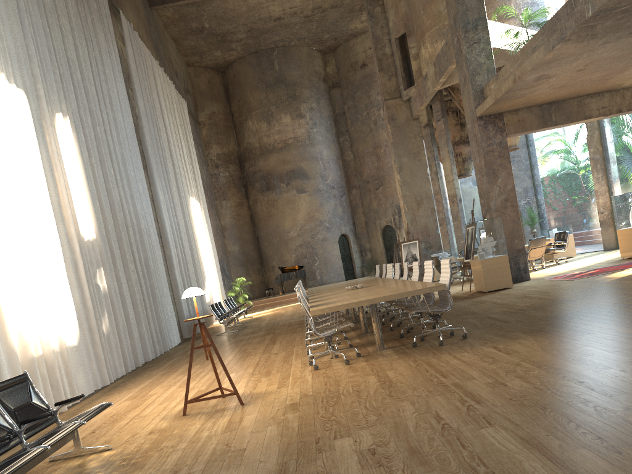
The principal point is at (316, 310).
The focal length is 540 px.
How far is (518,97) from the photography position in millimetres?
11147

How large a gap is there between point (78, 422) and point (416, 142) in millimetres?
17189

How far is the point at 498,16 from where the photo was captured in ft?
48.3

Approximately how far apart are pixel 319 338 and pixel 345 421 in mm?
4282

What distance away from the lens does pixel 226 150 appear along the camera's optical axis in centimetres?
2618

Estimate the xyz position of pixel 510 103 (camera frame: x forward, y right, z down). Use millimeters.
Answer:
(11499, 4115, -4388)

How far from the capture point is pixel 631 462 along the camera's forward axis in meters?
2.65

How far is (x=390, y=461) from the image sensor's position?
3272mm

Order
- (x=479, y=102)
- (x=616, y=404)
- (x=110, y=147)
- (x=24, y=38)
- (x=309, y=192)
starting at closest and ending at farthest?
(x=616, y=404) → (x=24, y=38) → (x=110, y=147) → (x=479, y=102) → (x=309, y=192)

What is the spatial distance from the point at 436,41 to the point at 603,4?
9.60 metres

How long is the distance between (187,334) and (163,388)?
6.95 meters

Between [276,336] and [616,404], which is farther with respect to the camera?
[276,336]

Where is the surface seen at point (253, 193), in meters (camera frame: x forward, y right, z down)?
(26.61, -3.07, -5.73)

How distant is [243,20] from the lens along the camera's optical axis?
2186 cm

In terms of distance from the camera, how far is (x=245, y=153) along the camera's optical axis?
26.4 m

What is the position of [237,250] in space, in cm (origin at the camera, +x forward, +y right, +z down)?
(2618, -377, -290)

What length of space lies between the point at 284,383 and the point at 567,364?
9.86 ft

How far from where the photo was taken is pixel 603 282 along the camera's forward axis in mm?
9575

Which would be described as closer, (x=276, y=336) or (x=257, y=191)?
(x=276, y=336)

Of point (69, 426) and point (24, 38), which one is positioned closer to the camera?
point (69, 426)

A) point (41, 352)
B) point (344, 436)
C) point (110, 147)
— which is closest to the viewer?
point (344, 436)

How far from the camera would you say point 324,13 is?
890 inches

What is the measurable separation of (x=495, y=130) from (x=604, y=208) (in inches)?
263
